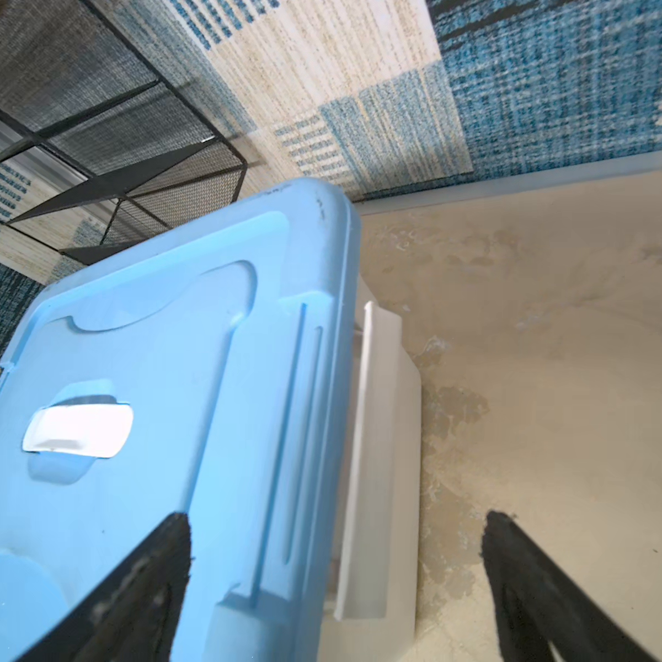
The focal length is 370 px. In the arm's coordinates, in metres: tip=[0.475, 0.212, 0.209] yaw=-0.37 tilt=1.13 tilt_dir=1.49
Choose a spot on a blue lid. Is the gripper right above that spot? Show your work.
Blue lid: pixel (201, 329)
Going straight down, the gripper lands at: (490, 565)
Error right in the picture: about -0.084 m
Error up in the picture: about 0.093 m
Picture right, in the arm's axes = (cos(yaw), sin(yaw)) = (cos(-0.37), sin(-0.37)) = (0.932, -0.362)
Picture up, in the arm's axes = (-sin(yaw), cos(yaw)) = (0.362, 0.932)
Move = error right * picture right + error up * picture up = -0.084 * (0.932, -0.362) + 0.093 * (0.362, 0.932) = (-0.045, 0.117) m
New position = tip + move = (0.475, 0.212) + (-0.045, 0.117) = (0.430, 0.329) m
Length of the move = sqrt((-0.045)^2 + 0.117^2) = 0.125 m
Lined up (within 0.02 m)? 0.125 >= 0.02, so no
